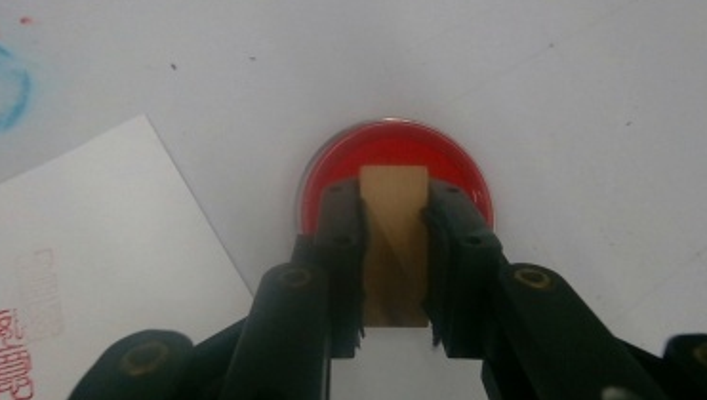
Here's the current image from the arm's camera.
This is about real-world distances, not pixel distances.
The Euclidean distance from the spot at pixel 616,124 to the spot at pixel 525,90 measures 4.9 centimetres.
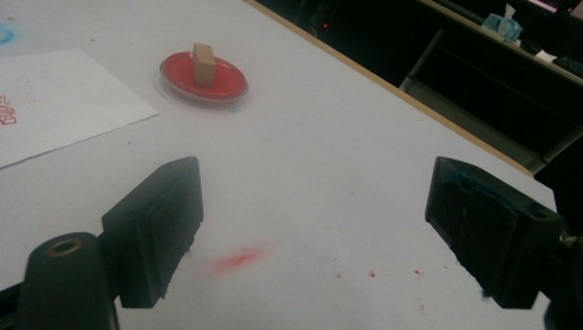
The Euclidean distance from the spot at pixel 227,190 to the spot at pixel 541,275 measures 17.1 centimetres.
